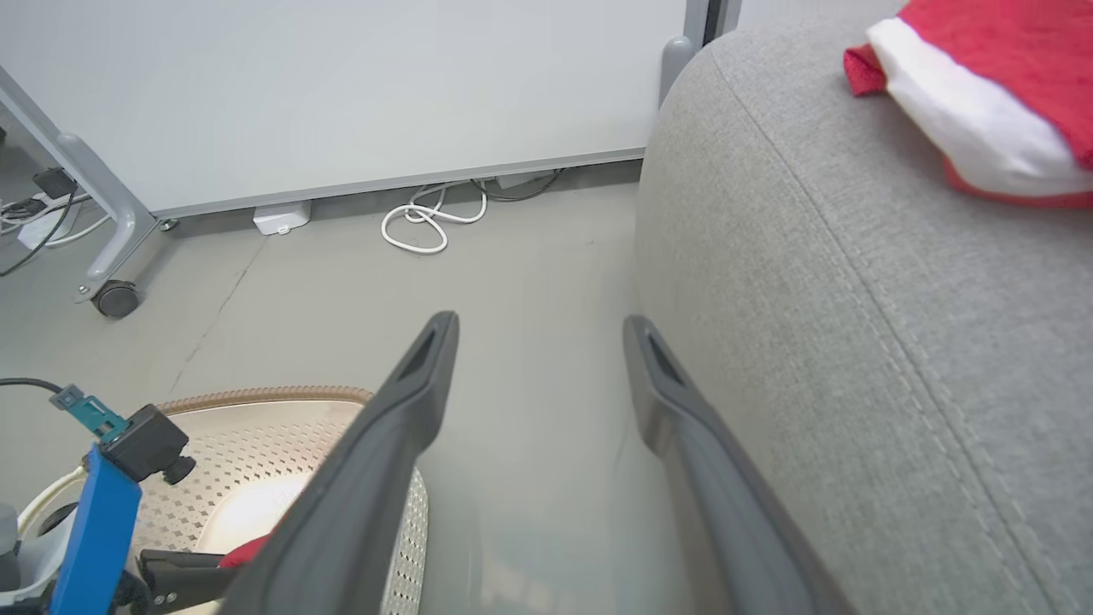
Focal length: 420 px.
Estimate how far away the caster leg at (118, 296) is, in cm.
66.0
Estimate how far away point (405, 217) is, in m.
0.764
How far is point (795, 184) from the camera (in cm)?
18.9
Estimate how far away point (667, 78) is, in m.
0.599
